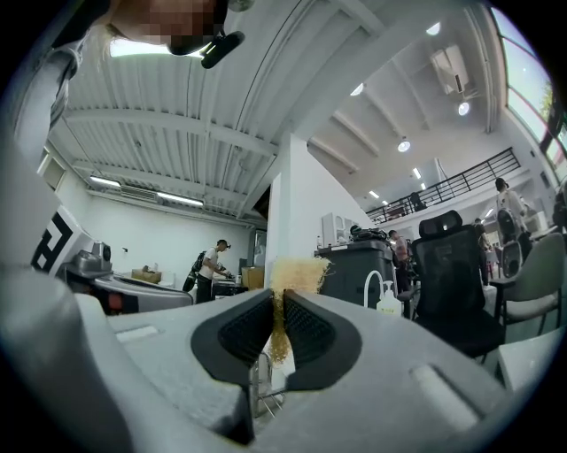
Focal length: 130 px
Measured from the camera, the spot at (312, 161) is 3045mm away.
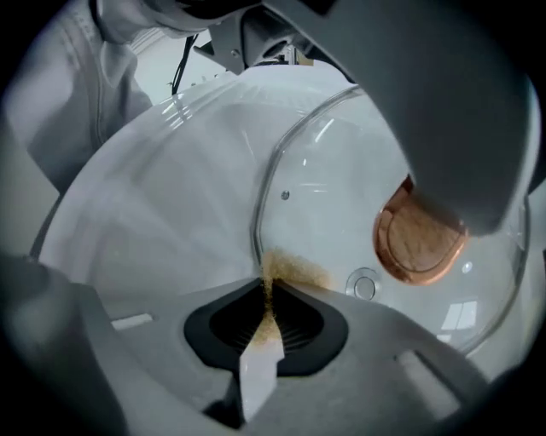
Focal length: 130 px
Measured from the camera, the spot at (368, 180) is 181mm away.
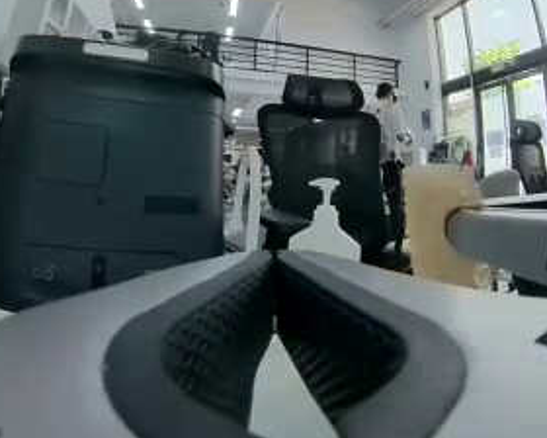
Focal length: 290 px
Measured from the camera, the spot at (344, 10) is 5429mm away.
